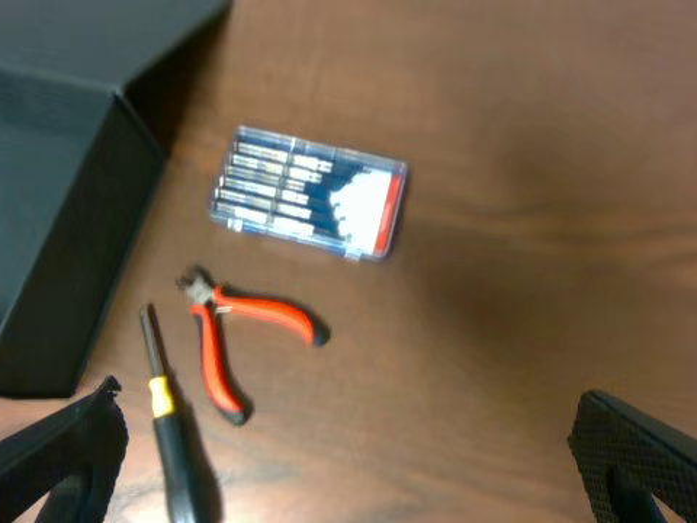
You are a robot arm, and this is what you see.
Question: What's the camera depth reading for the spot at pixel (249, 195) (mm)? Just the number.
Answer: 338

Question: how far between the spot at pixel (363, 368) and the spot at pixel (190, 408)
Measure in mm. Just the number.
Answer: 113

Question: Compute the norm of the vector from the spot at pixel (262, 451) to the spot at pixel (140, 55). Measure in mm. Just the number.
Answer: 266

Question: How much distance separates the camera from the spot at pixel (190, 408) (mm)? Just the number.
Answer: 298

